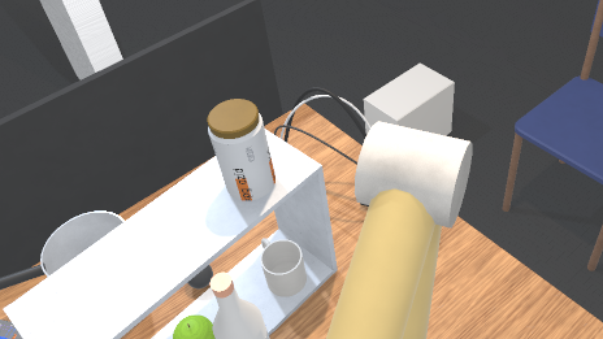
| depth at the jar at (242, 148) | 81.7 centimeters. |
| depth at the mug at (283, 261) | 116.3 centimeters. |
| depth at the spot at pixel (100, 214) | 121.9 centimeters. |
